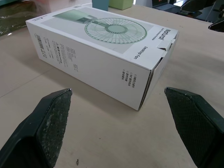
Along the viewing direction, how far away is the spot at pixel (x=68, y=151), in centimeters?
Approximately 16.8 cm.

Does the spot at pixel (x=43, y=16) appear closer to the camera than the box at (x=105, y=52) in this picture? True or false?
False.

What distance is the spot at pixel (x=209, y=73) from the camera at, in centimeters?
The spot at pixel (x=209, y=73) sits about 31.7 cm away.

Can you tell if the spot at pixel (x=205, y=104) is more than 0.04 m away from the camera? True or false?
True.

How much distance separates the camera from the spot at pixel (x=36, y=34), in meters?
About 0.261 m from the camera.

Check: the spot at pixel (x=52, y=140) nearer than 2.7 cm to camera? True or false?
False.

